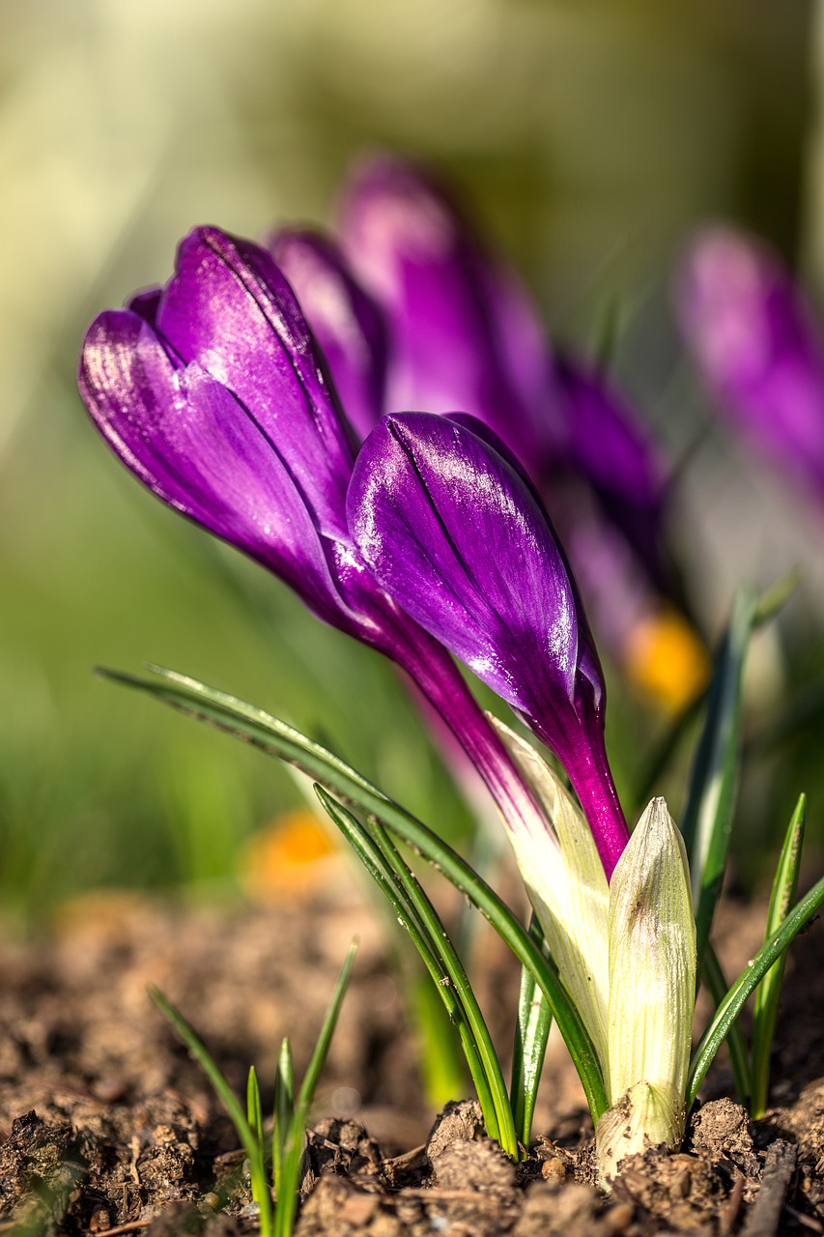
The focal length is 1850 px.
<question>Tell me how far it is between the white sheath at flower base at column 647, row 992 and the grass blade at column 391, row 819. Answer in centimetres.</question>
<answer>My estimate is 2.9cm.</answer>
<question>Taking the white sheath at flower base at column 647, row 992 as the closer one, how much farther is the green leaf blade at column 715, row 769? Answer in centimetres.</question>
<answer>The green leaf blade at column 715, row 769 is 3.0cm farther back.</answer>
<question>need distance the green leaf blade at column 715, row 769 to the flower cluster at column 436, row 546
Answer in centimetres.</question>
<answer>Roughly 5.1cm in a straight line.</answer>
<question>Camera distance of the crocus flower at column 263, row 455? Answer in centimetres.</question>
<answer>17.4cm.</answer>
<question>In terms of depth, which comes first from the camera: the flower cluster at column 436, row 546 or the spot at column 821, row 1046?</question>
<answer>The flower cluster at column 436, row 546, by the look of it.</answer>
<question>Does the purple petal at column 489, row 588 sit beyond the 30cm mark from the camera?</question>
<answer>no</answer>
